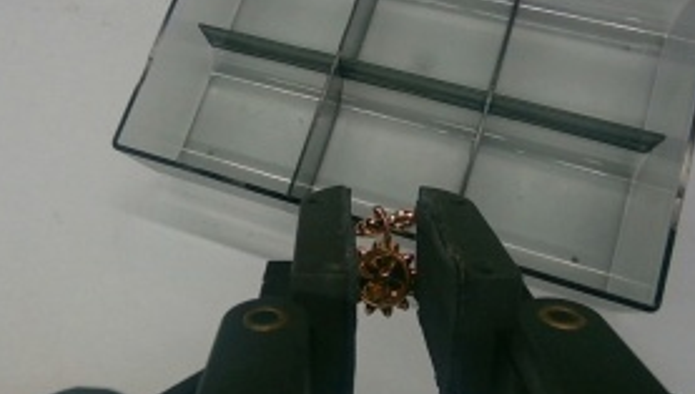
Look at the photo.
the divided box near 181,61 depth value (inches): 8.3
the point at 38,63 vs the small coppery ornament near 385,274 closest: small coppery ornament near 385,274
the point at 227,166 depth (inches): 8.9
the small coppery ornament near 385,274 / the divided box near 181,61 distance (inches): 5.9
